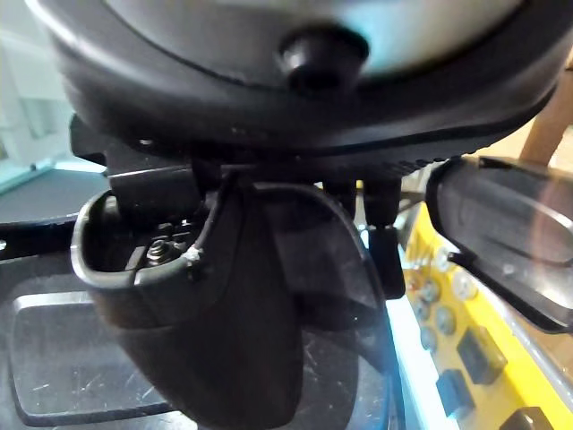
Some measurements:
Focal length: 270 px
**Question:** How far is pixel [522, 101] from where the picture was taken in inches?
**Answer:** Somewhere near 2.4 inches.

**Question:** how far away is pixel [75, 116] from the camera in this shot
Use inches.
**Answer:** Looks like 3.1 inches.

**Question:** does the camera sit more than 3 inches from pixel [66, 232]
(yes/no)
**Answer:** Yes.

